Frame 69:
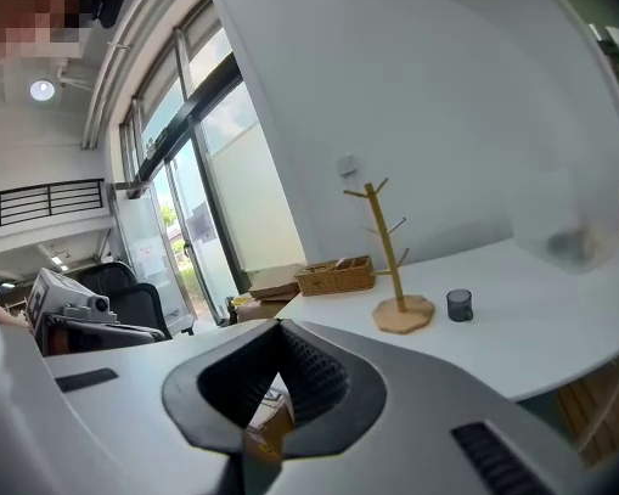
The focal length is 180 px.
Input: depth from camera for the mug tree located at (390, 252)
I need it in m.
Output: 0.43 m
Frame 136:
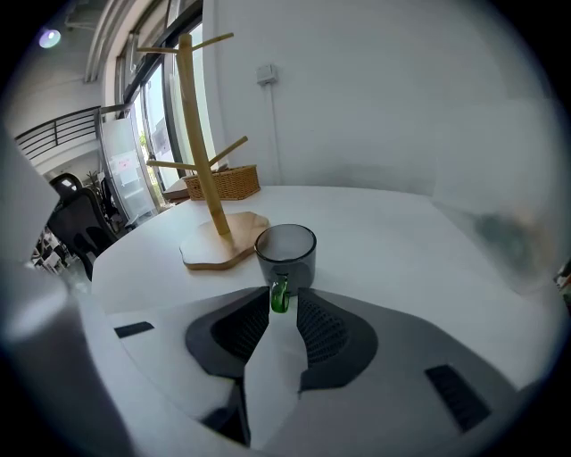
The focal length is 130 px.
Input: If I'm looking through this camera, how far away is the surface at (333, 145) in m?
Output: 0.49 m
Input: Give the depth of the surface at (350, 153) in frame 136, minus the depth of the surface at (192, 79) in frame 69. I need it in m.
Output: -0.94 m
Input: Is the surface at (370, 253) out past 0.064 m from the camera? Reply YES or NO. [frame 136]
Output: YES
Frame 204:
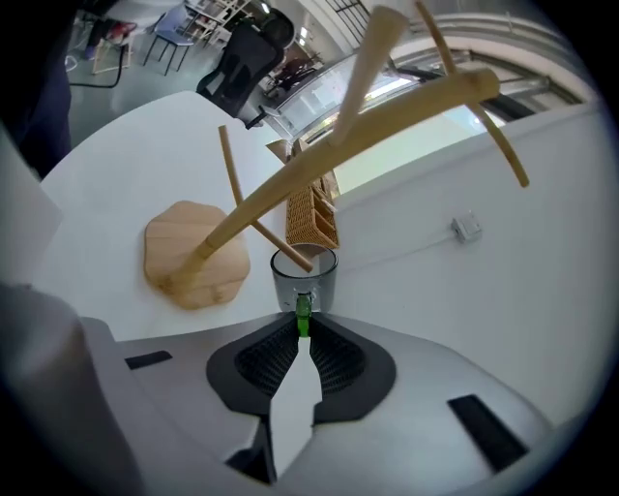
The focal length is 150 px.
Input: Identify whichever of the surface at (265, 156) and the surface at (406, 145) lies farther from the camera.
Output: The surface at (406, 145)
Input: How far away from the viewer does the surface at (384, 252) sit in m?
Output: 0.50 m
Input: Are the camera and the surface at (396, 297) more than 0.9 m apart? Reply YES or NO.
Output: NO
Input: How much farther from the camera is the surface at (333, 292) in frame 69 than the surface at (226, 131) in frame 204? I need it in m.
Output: 0.62 m
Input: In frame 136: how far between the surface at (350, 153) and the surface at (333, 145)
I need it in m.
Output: 0.08 m
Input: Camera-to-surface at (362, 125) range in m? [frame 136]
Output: 0.41 m
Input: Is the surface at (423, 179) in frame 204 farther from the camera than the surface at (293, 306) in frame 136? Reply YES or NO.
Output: YES
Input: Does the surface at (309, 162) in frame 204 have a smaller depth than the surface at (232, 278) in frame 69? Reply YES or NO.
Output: YES
